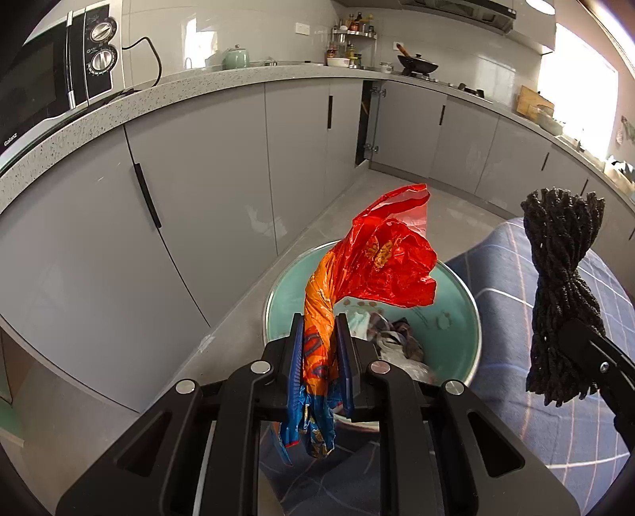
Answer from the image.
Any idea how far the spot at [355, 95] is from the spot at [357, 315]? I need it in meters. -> 1.126 meters
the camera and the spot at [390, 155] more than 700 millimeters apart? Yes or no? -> yes
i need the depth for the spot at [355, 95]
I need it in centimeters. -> 100.2 centimeters
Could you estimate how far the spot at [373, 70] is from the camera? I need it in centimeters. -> 151.7 centimeters
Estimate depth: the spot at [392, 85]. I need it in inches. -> 50.2 inches
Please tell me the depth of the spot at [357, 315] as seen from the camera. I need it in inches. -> 13.2 inches
